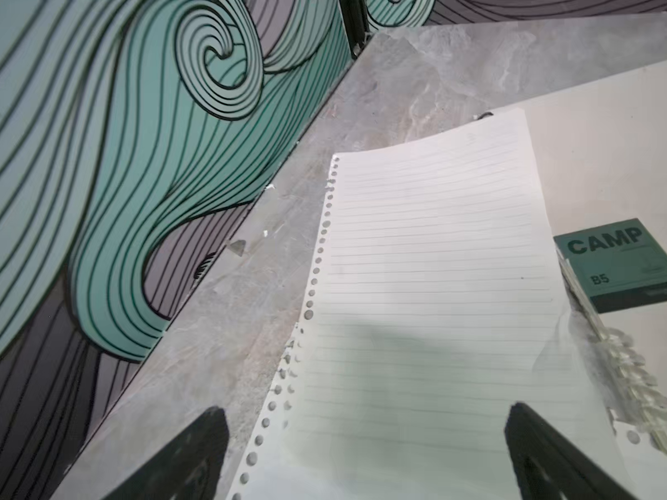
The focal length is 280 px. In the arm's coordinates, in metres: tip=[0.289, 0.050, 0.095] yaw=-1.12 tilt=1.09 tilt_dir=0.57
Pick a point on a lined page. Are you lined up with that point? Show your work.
Lined page: at (436, 301)
Where the gripper would land if lowered vertically: (397, 434)
Offset right in the picture: about 0.032 m
Offset up in the picture: about 0.075 m
Picture right, in the arm's axes = (cos(yaw), sin(yaw)) = (cos(-1.12), sin(-1.12)) = (0.436, -0.900)
Picture up, in the arm's axes = (-sin(yaw), cos(yaw)) = (0.900, 0.436)
Move = offset right * picture right + offset up * picture up = 0.032 * (0.436, -0.900) + 0.075 * (0.900, 0.436) = (0.081, 0.004) m
New position = tip + move = (0.289, 0.050) + (0.081, 0.004) = (0.370, 0.054) m
Length of the move = sqrt(0.081^2 + 0.004^2) = 0.081 m
Lined up (within 0.02 m)? 0.081 >= 0.02, so no
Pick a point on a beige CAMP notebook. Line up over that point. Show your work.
Beige CAMP notebook: at (653, 141)
Where the gripper would land if lowered vertically: (397, 434)
Offset right in the picture: about 0.212 m
Offset up in the picture: about 0.178 m
Picture right, in the arm's axes = (cos(yaw), sin(yaw)) = (cos(-1.12), sin(-1.12)) = (0.436, -0.900)
Picture up, in the arm's axes = (-sin(yaw), cos(yaw)) = (0.900, 0.436)
Move = offset right * picture right + offset up * picture up = 0.212 * (0.436, -0.900) + 0.178 * (0.900, 0.436) = (0.253, -0.113) m
New position = tip + move = (0.289, 0.050) + (0.253, -0.113) = (0.542, -0.063) m
Length of the move = sqrt(0.253^2 + (-0.113)^2) = 0.277 m
Already lined up (within 0.02 m)? 0.277 >= 0.02, so no
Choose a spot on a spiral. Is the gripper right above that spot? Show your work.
Spiral: at (208, 19)
Where the gripper would land if lowered vertically: (397, 434)
Offset right in the picture: about -0.146 m
Offset up in the picture: about 0.317 m
Picture right, in the arm's axes = (cos(yaw), sin(yaw)) = (cos(-1.12), sin(-1.12)) = (0.436, -0.900)
Picture up, in the arm's axes = (-sin(yaw), cos(yaw)) = (0.900, 0.436)
Move = offset right * picture right + offset up * picture up = -0.146 * (0.436, -0.900) + 0.317 * (0.900, 0.436) = (0.222, 0.270) m
New position = tip + move = (0.289, 0.050) + (0.222, 0.270) = (0.511, 0.320) m
Length of the move = sqrt(0.222^2 + 0.270^2) = 0.350 m
Lined up (within 0.02 m)? 0.350 >= 0.02, so no
